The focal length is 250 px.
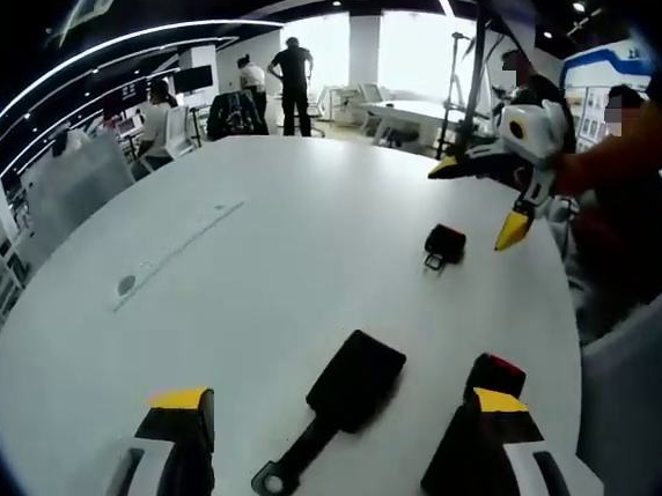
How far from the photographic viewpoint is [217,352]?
19.9 centimetres

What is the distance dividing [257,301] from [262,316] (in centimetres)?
2.1

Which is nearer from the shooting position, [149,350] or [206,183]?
[149,350]

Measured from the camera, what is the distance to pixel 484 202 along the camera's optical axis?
420 mm

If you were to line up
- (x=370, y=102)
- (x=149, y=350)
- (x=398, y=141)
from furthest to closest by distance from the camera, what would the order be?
(x=398, y=141) > (x=370, y=102) > (x=149, y=350)

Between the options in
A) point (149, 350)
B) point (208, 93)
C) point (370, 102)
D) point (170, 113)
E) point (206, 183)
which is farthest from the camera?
point (208, 93)

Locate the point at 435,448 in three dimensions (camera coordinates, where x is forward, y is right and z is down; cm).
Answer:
(12.8, 8.1, 15.1)

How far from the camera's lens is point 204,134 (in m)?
2.267

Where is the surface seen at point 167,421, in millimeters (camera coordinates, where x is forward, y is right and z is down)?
(58, -61, 61)

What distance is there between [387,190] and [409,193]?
41mm

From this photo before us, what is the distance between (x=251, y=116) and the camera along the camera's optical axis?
2293mm

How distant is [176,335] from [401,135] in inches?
105.31

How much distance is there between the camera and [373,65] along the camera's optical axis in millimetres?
3422

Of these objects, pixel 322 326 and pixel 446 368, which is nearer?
pixel 446 368

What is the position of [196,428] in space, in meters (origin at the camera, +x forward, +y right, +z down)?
(0.057, -0.047, 0.060)

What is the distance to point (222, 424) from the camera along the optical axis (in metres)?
0.146

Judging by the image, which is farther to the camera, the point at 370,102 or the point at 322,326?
the point at 370,102

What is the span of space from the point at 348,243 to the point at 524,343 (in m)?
0.249

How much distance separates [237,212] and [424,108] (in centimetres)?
224.4

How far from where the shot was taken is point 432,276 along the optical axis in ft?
0.878

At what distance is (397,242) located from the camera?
316 millimetres

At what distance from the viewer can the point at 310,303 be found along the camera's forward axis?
243 mm

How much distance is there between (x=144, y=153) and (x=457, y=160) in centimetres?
232.3
